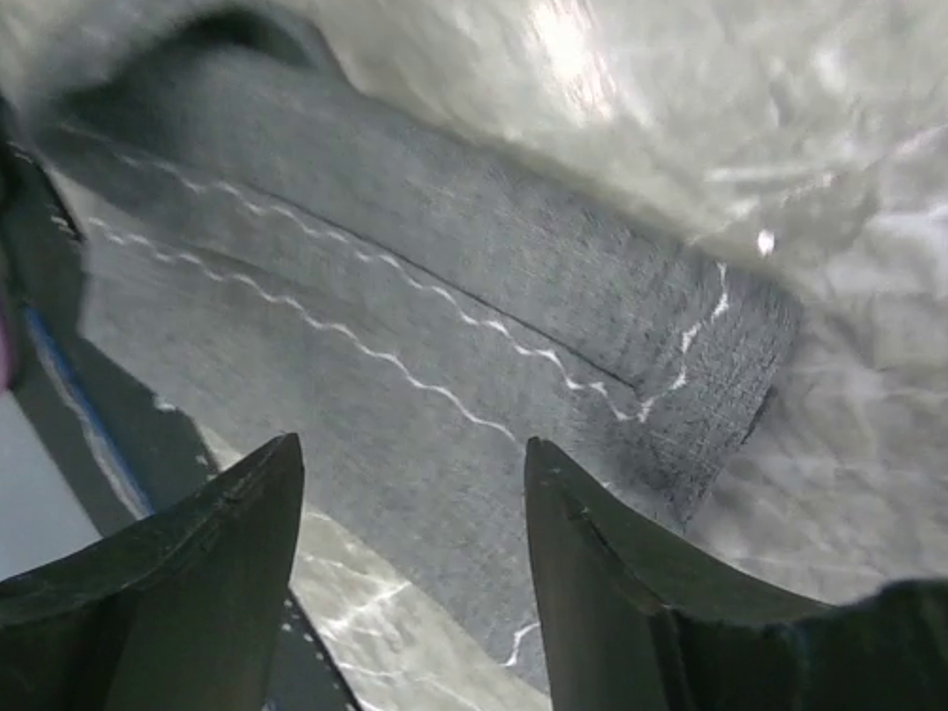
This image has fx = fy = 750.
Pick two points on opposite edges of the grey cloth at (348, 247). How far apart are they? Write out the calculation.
Real span ≈ 22.4 cm
Edges: (66, 26), (689, 514)
Apparent span = √((689 - 66)² + (514 - 26)²) = 791 px
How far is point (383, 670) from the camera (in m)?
0.34
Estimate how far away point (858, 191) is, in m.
0.18
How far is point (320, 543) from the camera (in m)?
0.33
